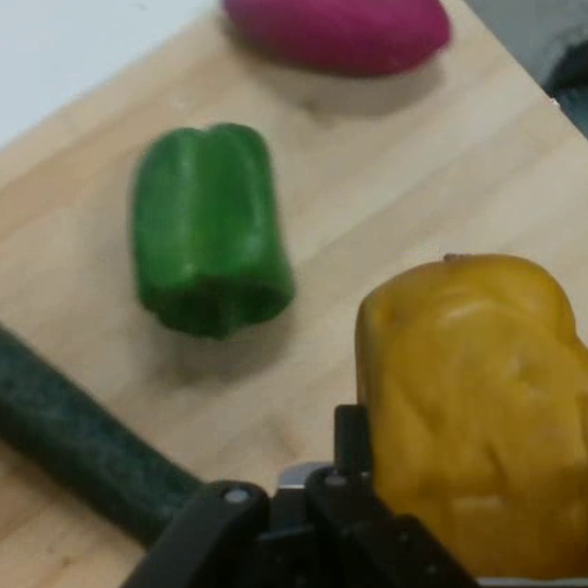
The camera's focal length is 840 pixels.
[request] Please work out how wide the pepper seen at column 209, row 254 is. A rough figure will do. Use a full sentence.
[reply] A grasp on the pepper seen at column 209, row 254 requires a jaw opening of about 59 mm.
[request] What is the longest measurement of the pepper seen at column 209, row 254? A rough figure will do. Use a full sentence.
[reply] Along its longest axis, the pepper seen at column 209, row 254 measures 90 mm.
[request] Find the distance between the pepper seen at column 209, row 254 and the camera. A rough figure will do. Use a full sentence.
[reply] The z-distance from the camera to the pepper seen at column 209, row 254 is 332 mm.
